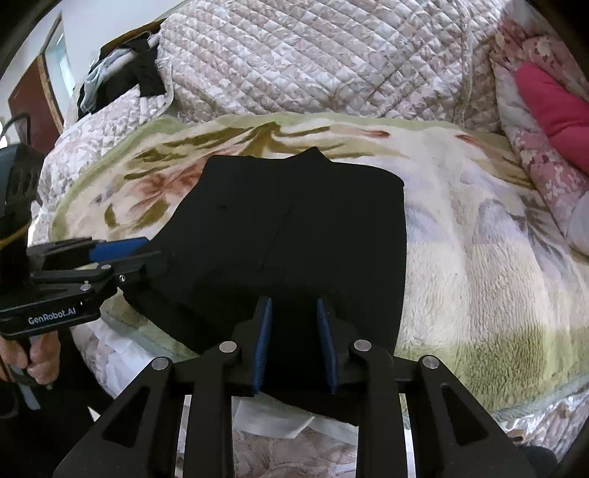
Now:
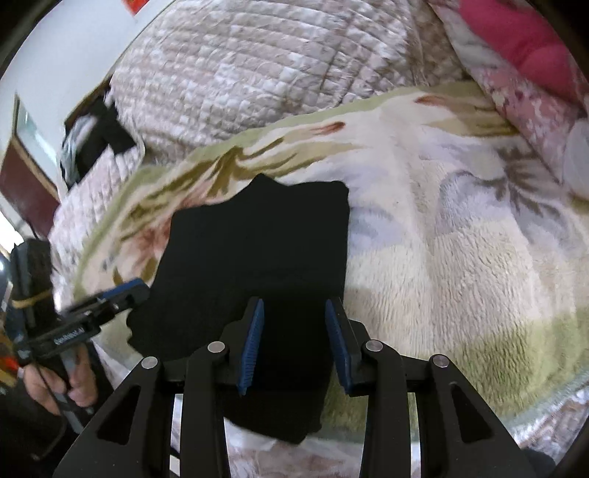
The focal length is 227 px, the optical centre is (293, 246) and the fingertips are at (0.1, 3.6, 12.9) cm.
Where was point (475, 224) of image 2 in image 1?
[508, 241]
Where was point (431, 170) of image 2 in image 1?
[472, 193]
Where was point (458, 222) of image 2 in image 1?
[494, 236]
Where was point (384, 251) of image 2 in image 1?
[434, 245]
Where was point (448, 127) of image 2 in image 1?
[483, 165]
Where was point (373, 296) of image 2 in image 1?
[426, 280]
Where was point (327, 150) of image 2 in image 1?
[377, 150]
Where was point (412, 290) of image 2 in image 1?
[456, 283]
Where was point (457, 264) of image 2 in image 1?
[492, 268]
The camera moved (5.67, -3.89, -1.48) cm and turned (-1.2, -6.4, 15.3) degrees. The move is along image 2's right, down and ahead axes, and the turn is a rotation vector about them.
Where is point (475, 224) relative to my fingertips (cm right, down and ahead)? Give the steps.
In image 1: (508, 241)
Lens distortion: too large to triangulate
Depth by eye ≈ 11.5 cm
Right of the camera ≈ 12.2 cm
Down from the camera ≈ -1.4 cm
From the fingertips = (right, down, depth) - fingertips = (12.2, -1.4, 11.5) - (0.1, 3.6, 12.9) = (12.1, -5.0, -1.4) cm
Between the fingers? no
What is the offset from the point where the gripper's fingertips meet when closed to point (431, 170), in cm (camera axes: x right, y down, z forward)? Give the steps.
In image 1: (472, 193)
Lens distortion: too large to triangulate
Depth by eye ≈ 16.6 cm
Right of the camera ≈ 12.3 cm
Down from the camera ≈ -6.7 cm
From the fingertips = (right, down, depth) - fingertips = (12.3, -6.7, 16.6) - (0.1, 3.6, 12.9) = (12.2, -10.3, 3.7) cm
Between the fingers? no
